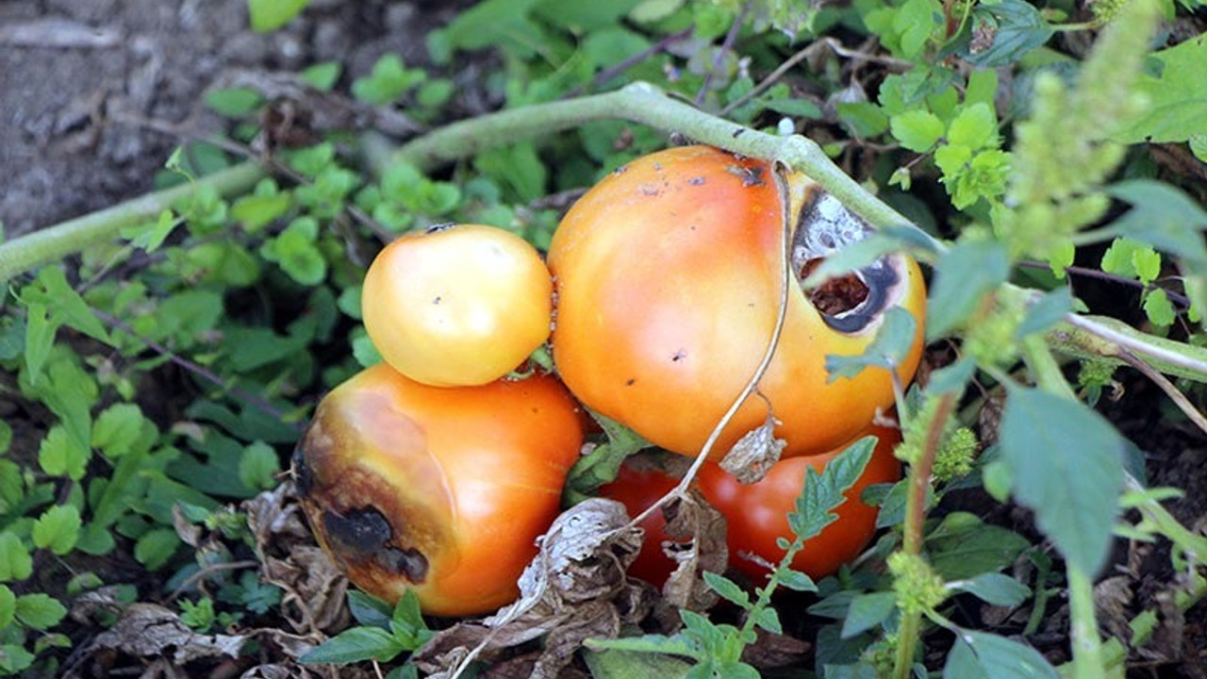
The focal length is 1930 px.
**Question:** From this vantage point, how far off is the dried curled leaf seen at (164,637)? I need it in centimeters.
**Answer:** 46.9 cm.

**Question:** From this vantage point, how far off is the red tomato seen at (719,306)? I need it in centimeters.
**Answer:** 41.3 cm.

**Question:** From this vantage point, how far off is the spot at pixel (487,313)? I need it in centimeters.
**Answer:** 42.5 cm.

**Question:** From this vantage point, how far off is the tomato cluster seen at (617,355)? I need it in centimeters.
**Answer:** 42.1 cm.

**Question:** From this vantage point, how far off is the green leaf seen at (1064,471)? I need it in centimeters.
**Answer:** 32.2 cm.

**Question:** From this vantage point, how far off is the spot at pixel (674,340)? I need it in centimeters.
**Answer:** 41.4 cm.

